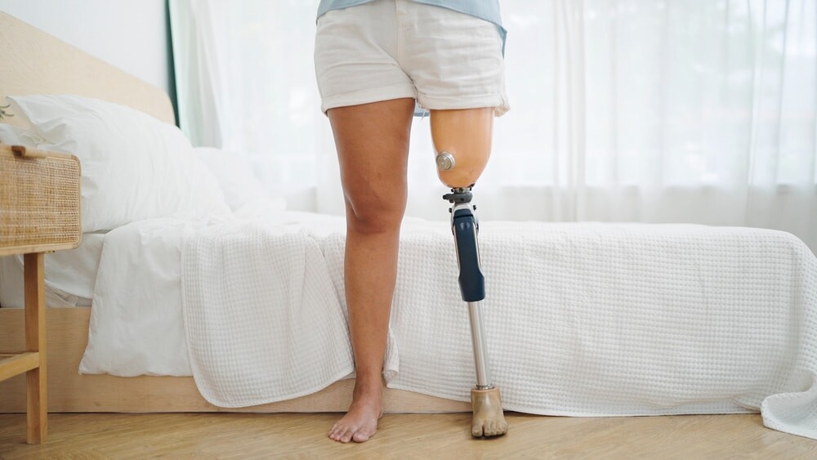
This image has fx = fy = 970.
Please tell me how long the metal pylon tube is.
0.18 m
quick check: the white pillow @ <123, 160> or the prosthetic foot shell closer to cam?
the prosthetic foot shell
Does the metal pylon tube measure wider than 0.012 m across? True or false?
true
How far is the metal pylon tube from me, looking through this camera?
1.95 m
